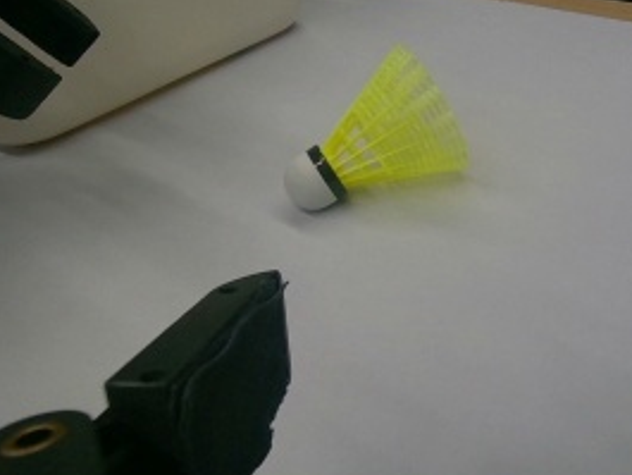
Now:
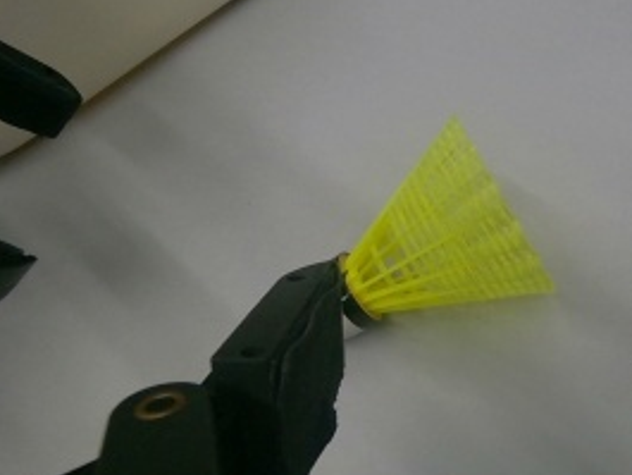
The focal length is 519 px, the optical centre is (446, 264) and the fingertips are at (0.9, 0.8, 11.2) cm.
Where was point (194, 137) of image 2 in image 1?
[194, 128]
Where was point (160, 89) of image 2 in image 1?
[168, 106]
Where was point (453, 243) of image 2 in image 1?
[408, 127]
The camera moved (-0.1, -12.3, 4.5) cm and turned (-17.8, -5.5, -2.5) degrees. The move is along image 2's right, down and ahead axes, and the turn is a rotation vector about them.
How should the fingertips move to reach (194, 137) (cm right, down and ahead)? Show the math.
In image 1: (194, 128)
Lens distortion: small
With the camera's turn undone = (194, 128) rotated by (17.8, 5.5, 2.5) degrees = (232, -67)
Parallax in y = -67 - 137 = -204 px
Pixels from centre = -67 - 264 = -331 px
Depth = (focal length * move down - pixels from centre * move ahead) / parallax = (519 * (-12.3) - (-331) * 4.5) / (-204) = (-6383.7 - (-1489.5)) / (-204) = -4894.2 / (-204) = 24.0 cm
Right of the camera = (x - centre x) * depth / focal length = (194 - 446) * 24.0 / 519 = -11.7 cm
Down from the camera = (y - centre y) * depth / focal length = (137 - 264) * 24.0 / 519 = -5.9 cm
From the fingertips = (right, down, depth) - fingertips = (-11.7, -5.9, 24.0) - (0.9, 0.8, 11.2) = (-12.6, -6.7, 12.8) cm
Between the fingers? no
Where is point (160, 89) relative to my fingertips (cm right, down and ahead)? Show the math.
In image 1: (168, 106)
Lens distortion: small
With the camera's turn undone = (168, 106) rotated by (17.8, 5.5, 2.5) degrees = (202, -95)
Parallax in y = -95 - 89 = -184 px
Pixels from centre = -95 - 264 = -359 px
Depth = (focal length * move down - pixels from centre * move ahead) / parallax = (519 * (-12.3) - (-359) * 4.5) / (-184) = (-6383.7 - (-1615.5)) / (-184) = -4768.2 / (-184) = 25.9 cm
Right of the camera = (x - centre x) * depth / focal length = (160 - 446) * 25.9 / 519 = -14.3 cm
Down from the camera = (y - centre y) * depth / focal length = (89 - 264) * 25.9 / 519 = -8.7 cm
From the fingertips = (right, down, depth) - fingertips = (-14.3, -8.7, 25.9) - (0.9, 0.8, 11.2) = (-15.2, -9.5, 14.7) cm
Between the fingers? no
